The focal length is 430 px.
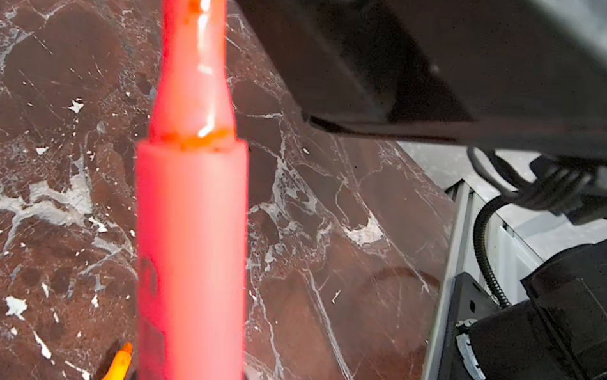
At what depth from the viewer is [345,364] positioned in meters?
0.33

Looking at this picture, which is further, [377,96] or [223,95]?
[377,96]

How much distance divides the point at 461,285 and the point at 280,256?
0.22 m

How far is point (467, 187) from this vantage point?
0.69 m

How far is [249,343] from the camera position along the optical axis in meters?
0.28

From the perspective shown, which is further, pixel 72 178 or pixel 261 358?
pixel 261 358

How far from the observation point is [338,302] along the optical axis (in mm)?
361

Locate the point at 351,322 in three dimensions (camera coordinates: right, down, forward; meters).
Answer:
(0.031, 0.093, 0.357)

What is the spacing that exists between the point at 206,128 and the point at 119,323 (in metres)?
0.21

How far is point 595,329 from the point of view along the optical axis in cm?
34.0

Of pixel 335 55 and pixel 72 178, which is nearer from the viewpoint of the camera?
pixel 335 55

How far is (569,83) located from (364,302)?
0.34m

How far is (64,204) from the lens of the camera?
0.23m

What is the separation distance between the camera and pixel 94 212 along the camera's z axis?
243 millimetres

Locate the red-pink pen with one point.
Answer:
(192, 299)

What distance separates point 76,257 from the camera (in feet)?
0.73

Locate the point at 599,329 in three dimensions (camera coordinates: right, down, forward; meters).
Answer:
(0.177, 0.079, 0.339)

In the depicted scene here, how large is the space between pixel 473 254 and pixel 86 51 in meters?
0.48
